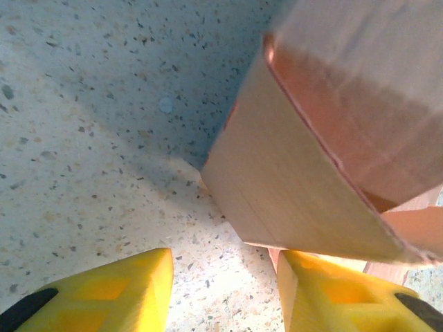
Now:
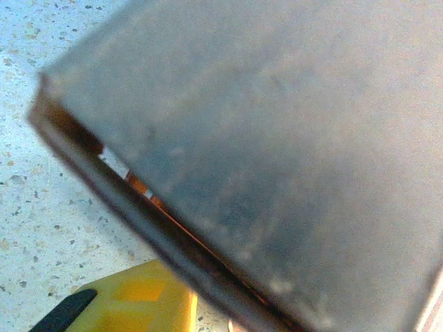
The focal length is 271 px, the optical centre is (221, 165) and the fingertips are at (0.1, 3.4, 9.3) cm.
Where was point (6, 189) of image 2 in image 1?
[39, 165]
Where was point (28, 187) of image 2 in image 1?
[60, 162]
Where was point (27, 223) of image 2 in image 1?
[66, 195]
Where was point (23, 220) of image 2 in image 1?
[62, 193]
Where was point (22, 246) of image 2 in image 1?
[65, 216]
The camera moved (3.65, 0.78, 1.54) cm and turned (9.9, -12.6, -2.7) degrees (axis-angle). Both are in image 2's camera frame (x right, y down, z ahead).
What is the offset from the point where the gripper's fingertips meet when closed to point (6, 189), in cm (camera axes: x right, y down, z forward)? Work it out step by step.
Same point in image 1: (39, 165)
Lens distortion: small
Without the rotation = (39, 165) rotated by (-9.9, 12.6, 2.7) degrees = (113, 203)
Parallax in x = 113 - 6 = 107 px
Pixels from centre = 113 - 221 = -108 px
Depth = (focal length * move right - pixels from centre * move ahead) / parallax = (271 * 3.65 - (-108) * 1.54) / 107 = (989.15 - (-166.32)) / 107 = 1155.47 / 107 = 10.8 cm
Right of the camera = (x - centre x) * depth / focal length = (6 - 221) * 10.8 / 271 = -8.6 cm
Down from the camera = (y - centre y) * depth / focal length = (189 - 165) * 10.8 / 271 = 1.0 cm
From the fingertips = (right, down, depth) - fingertips = (-8.6, 1.0, 10.8) - (0.1, 3.4, 9.3) = (-8.7, -2.4, 1.5) cm
Between the fingers? no
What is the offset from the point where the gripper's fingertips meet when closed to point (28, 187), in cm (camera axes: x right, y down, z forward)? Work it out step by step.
Same point in image 1: (60, 162)
Lens distortion: small
Without the rotation = (60, 162) rotated by (-9.9, 12.6, 2.7) degrees = (130, 202)
Parallax in x = 130 - 28 = 102 px
Pixels from centre = 130 - 221 = -91 px
Depth = (focal length * move right - pixels from centre * move ahead) / parallax = (271 * 3.65 - (-91) * 1.54) / 102 = (989.15 - (-140.14)) / 102 = 1129.29 / 102 = 11.1 cm
Right of the camera = (x - centre x) * depth / focal length = (28 - 221) * 11.1 / 271 = -7.9 cm
Down from the camera = (y - centre y) * depth / focal length = (187 - 165) * 11.1 / 271 = 0.9 cm
From the fingertips = (right, down, depth) - fingertips = (-7.9, 0.9, 11.1) - (0.1, 3.4, 9.3) = (-8.0, -2.5, 1.8) cm
Between the fingers? no
